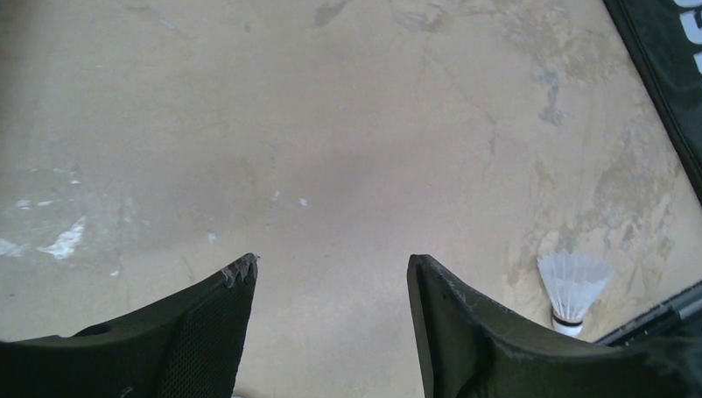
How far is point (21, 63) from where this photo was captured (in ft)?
0.773

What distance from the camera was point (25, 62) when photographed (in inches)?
9.31

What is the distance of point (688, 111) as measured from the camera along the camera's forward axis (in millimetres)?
413

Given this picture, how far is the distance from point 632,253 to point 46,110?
552 mm

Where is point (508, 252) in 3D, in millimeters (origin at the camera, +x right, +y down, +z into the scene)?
(151, 51, 356)

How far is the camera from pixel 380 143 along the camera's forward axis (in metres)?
0.314

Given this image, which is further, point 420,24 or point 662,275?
point 662,275

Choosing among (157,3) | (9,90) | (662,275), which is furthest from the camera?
(662,275)

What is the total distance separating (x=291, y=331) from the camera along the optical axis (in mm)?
288

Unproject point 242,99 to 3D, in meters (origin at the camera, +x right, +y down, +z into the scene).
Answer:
(-0.080, -0.073, 0.278)

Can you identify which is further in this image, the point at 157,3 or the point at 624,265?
the point at 624,265

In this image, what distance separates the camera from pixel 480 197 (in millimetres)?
347

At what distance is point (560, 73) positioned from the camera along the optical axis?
14.97 inches

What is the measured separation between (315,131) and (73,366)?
0.256m

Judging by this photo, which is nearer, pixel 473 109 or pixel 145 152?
pixel 145 152

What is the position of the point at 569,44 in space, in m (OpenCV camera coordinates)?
(0.229, -0.162, 0.385)

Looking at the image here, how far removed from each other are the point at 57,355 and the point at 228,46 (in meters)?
0.267

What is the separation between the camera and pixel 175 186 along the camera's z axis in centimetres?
26.3

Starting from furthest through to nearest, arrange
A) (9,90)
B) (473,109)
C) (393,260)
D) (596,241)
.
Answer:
(596,241) → (473,109) → (393,260) → (9,90)

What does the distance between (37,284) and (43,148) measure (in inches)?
3.34

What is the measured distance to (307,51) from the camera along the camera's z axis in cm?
29.5

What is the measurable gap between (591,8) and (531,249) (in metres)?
0.270

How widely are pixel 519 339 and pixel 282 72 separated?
0.261 metres
